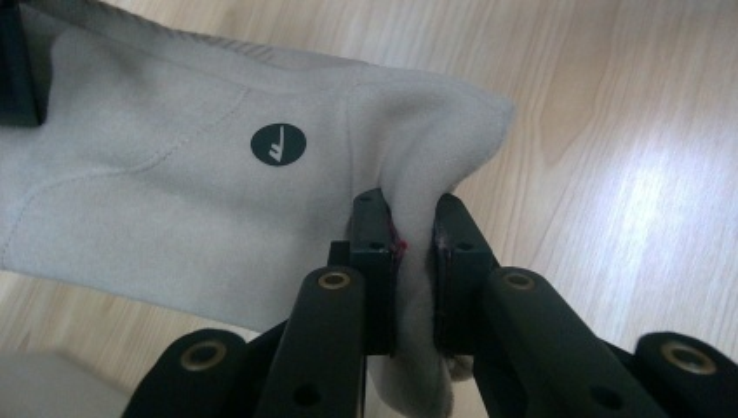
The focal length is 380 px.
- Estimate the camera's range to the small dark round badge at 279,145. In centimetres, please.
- 11.9 centimetres
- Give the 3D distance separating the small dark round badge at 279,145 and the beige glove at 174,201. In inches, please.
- 1.4 inches
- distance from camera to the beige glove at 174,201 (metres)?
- 0.113 metres
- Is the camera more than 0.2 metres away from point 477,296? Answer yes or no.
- no
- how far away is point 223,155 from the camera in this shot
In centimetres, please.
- 11.7 centimetres
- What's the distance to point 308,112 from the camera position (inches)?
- 4.9 inches
